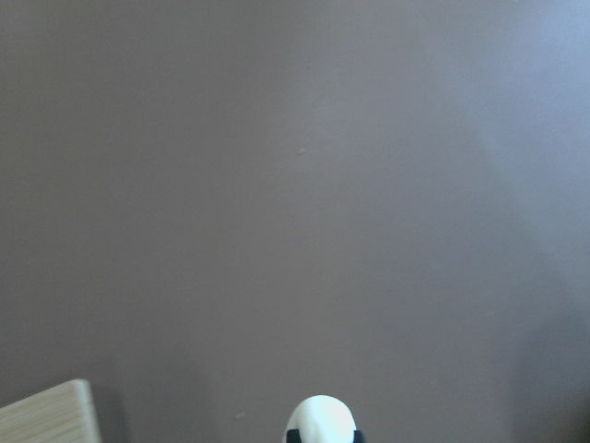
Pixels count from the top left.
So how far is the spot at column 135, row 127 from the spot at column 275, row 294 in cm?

16.3

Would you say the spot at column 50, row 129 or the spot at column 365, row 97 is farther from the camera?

spot at column 365, row 97

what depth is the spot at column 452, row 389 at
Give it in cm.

28.7

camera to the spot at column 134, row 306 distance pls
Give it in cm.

26.8

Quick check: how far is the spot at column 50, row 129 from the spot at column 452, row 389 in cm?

33.2

